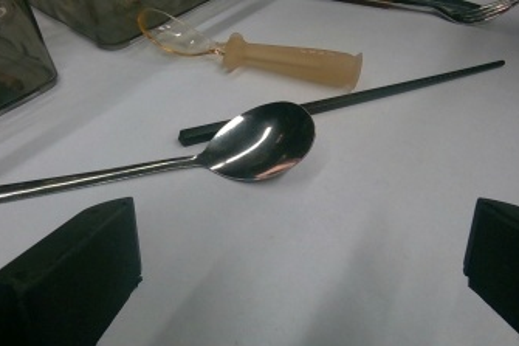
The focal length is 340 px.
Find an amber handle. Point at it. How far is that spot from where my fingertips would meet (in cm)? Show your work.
Where the fingertips would meet: pixel (299, 208), depth ≈ 11.4 cm
Amber handle: pixel (329, 67), depth ≈ 19.3 cm
Forward = object depth − fingertip depth = 19.3 − 11.4 = 7.9 cm
Right of the fingertips ≈ 2.4 cm
Down from the fingertips ≈ -7.6 cm
Total distance = √(forward² + right² + down²) = √(7.9² + 2.4² + (-7.6)²) = 11.2 cm
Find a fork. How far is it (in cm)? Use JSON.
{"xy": [460, 14], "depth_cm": 27.7}
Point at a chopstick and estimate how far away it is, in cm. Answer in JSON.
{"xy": [194, 135], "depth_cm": 16.0}
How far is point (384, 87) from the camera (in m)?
0.207
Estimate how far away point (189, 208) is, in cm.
14.1
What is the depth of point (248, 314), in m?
0.119
